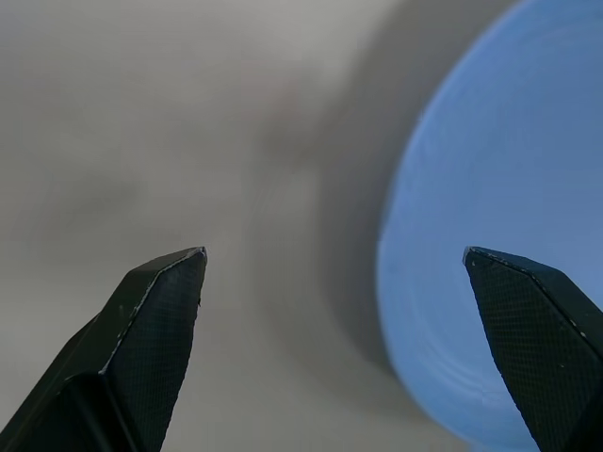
### Tell me the distance between the camera and pixel (343, 114).
Approximately 0.119 metres.

### whats closer to the camera pixel (548, 320) or pixel (401, 51)
The closer one is pixel (548, 320).

### Distance between pixel (152, 290) and pixel (343, 114) please
It's about 0.080 metres.

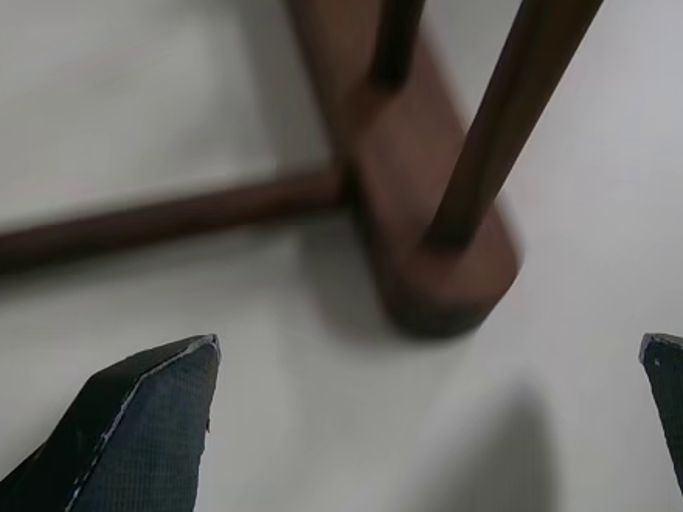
### Tell me the distance between the camera and pixel (168, 38).
Approximately 0.152 metres.

### Distance between pixel (390, 230) and pixel (168, 38) please
It's about 0.079 metres.

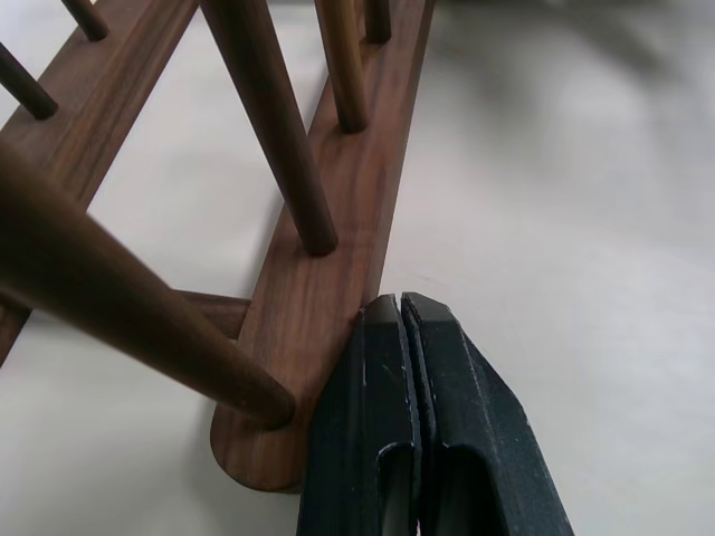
### Tell me the distance between the camera and pixel (678, 170).
Approximately 0.119 metres.

### Distance between pixel (260, 112) and pixel (183, 403) please
It's about 0.070 metres.

